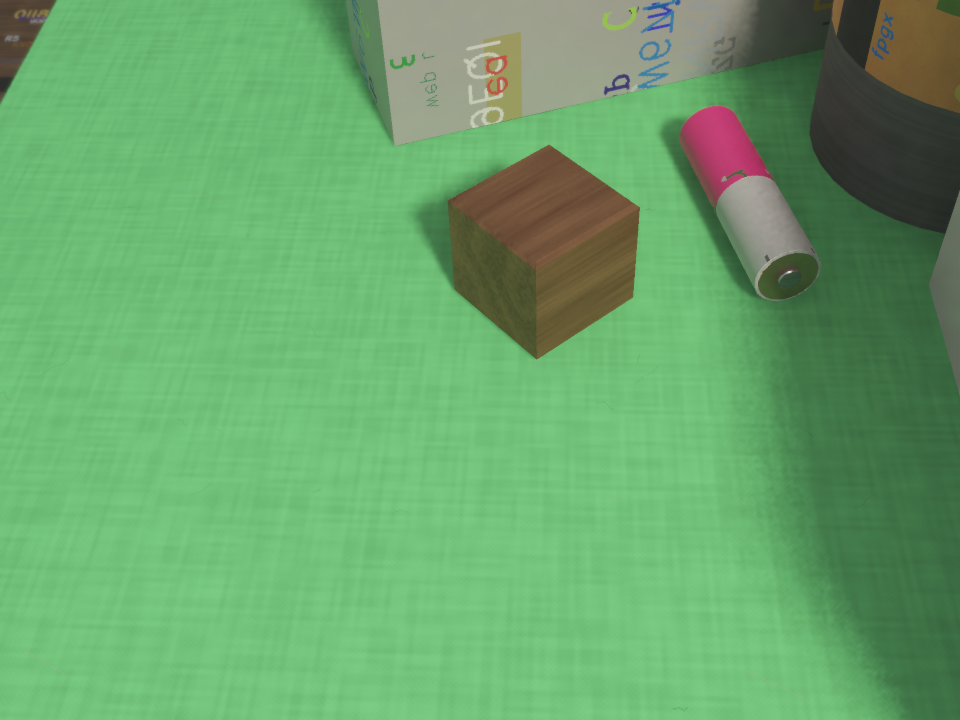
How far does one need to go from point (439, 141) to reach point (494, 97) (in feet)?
0.07

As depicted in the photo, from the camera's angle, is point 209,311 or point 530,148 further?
point 530,148

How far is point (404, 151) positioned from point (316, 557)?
0.15 metres

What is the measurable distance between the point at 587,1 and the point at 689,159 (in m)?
0.06

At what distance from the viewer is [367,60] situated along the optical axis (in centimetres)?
38.1

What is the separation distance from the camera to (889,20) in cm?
30.7

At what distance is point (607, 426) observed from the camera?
295mm

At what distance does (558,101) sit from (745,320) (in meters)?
0.11

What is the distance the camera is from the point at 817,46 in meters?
0.40

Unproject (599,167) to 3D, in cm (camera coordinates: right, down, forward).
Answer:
(3.6, -5.9, 36.2)

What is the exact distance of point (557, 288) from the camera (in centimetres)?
29.6

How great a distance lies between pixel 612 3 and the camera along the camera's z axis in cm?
35.9

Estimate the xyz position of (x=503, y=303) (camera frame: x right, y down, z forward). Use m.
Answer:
(0.006, -0.015, 0.308)

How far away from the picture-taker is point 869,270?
1.075 ft

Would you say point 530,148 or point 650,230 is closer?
point 650,230

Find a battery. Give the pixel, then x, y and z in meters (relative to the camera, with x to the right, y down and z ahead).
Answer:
[749, 205], at (0.073, -0.042, 0.322)

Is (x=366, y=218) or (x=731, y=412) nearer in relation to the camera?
(x=731, y=412)

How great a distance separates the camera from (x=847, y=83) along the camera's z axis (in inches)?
13.08
